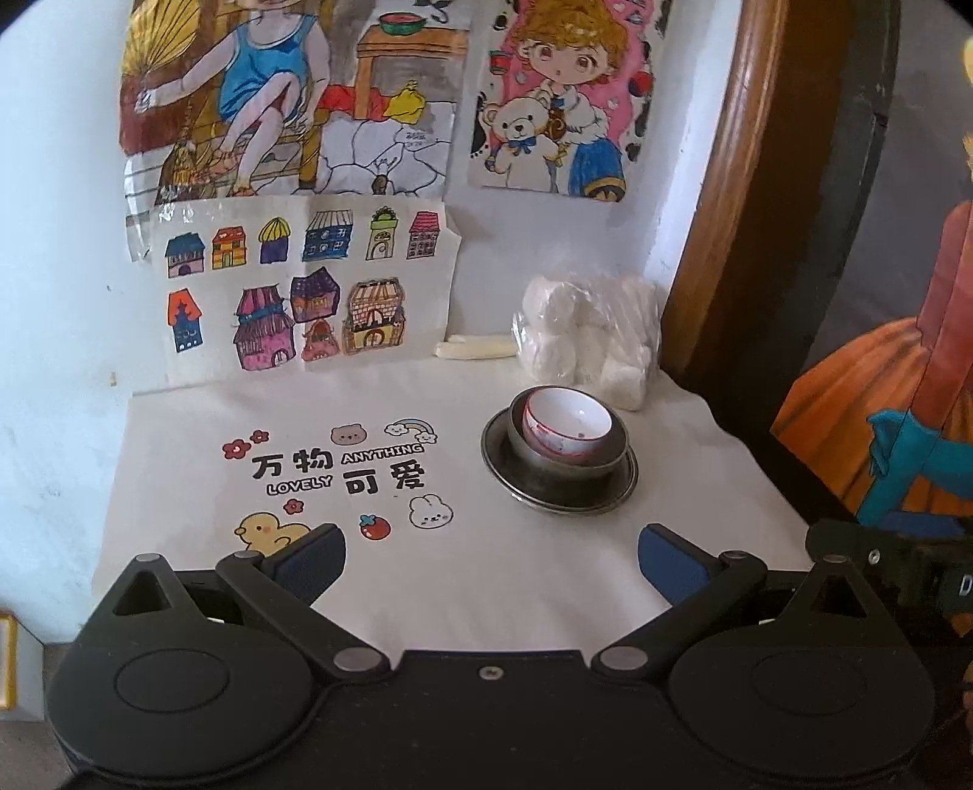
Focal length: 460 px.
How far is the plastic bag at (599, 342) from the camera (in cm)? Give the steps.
True span ≈ 19.6 cm
Endpoints: (517, 341), (660, 344)
Span in pixels = sqrt((660 - 517)^2 + (344 - 341)^2) = 143 px
Depth = focal length * true span / span in pixels = 460 * 19.6 / 143 = 63.0 cm
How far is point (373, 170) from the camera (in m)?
0.447
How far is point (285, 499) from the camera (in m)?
0.400
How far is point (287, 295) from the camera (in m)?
0.493
